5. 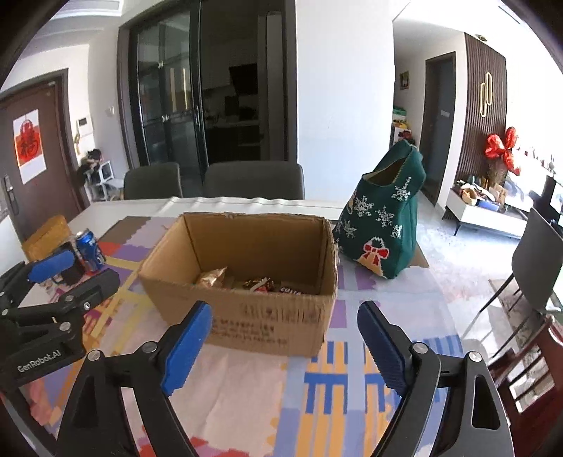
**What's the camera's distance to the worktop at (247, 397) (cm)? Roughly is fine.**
23

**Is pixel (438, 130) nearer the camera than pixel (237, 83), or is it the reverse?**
pixel (438, 130)

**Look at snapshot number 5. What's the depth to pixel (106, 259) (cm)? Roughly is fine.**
46

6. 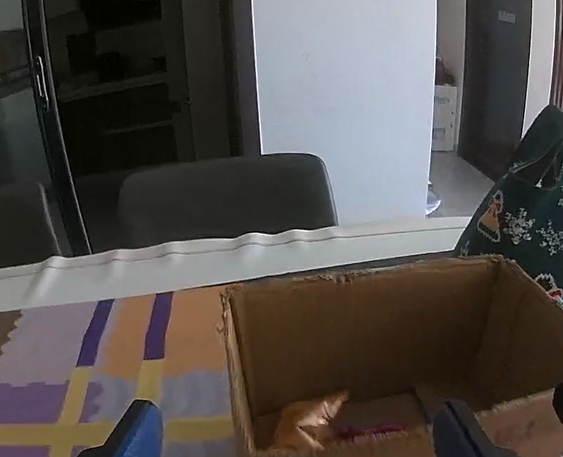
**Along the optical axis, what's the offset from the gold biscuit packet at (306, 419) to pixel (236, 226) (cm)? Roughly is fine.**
42

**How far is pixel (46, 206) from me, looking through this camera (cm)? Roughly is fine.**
79

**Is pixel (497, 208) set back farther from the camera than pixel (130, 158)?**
no

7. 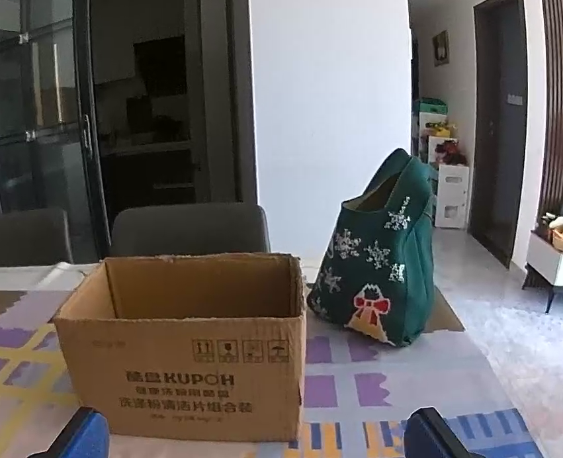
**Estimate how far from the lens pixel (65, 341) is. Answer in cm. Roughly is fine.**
33

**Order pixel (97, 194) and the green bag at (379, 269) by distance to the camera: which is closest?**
green bag at (379, 269)

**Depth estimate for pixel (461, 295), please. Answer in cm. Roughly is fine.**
232

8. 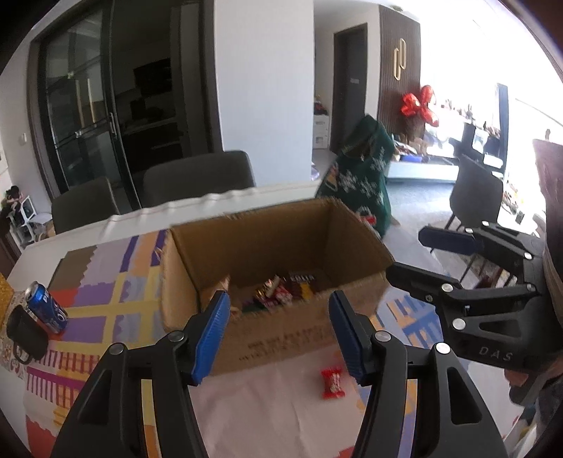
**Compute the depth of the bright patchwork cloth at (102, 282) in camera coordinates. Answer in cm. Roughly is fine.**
36

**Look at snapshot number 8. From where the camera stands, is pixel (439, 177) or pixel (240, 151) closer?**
pixel (240, 151)

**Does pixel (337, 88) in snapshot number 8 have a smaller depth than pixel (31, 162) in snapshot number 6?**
no

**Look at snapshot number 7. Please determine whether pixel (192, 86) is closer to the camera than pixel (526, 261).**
yes

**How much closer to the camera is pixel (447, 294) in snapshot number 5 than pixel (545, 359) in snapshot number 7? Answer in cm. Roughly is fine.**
41

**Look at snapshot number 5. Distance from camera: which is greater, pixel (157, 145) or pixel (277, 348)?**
pixel (157, 145)

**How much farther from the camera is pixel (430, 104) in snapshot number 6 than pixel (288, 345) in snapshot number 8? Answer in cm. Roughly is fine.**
118

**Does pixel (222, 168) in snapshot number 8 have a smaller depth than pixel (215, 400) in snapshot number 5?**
no

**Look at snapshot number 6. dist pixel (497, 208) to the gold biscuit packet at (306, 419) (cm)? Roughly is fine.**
29

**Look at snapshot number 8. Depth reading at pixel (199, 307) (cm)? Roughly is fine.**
31

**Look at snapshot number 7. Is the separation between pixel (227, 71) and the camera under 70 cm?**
no

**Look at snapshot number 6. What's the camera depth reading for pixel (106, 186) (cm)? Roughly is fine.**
314

